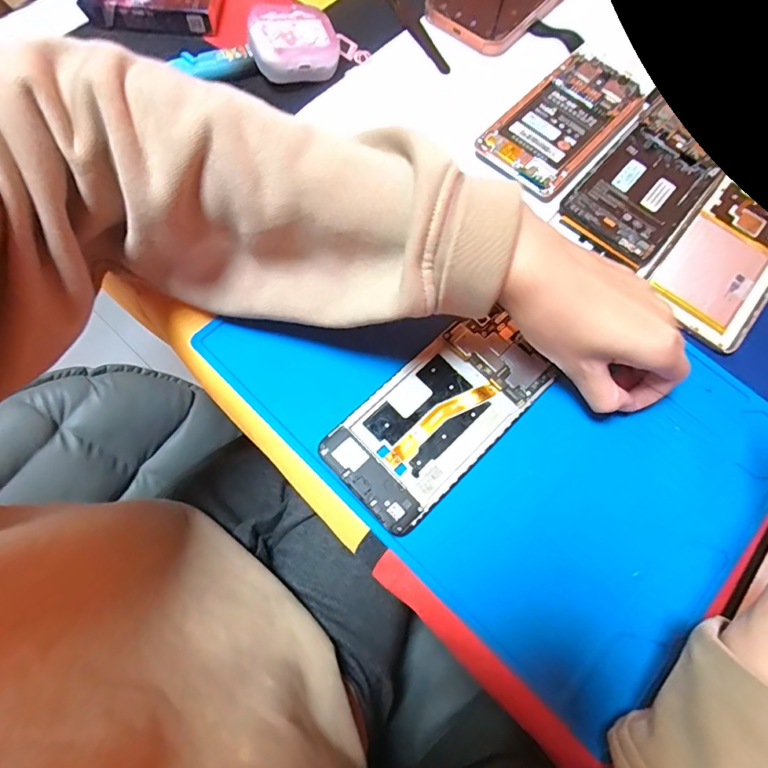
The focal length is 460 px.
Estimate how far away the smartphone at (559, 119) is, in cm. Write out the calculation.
Opposite edges: (507, 177), (615, 69)
Physical span across the view ≈ 11.7 cm
Span in the image = √((615 - 507)² + (177 - 69)²) = 153 px
Distance = focal length · physical span / span in the image = 460 · 11.7 / 153 = 35.2 cm
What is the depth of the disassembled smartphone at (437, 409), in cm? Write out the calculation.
Opposite edges: (356, 495), (527, 342)
Physical span across the view ≈ 13.8 cm
Span in the image = √((527 - 356)² + (495 - 342)²) = 229 px
Distance = focal length · physical span / span in the image = 460 · 13.8 / 229 = 27.7 cm
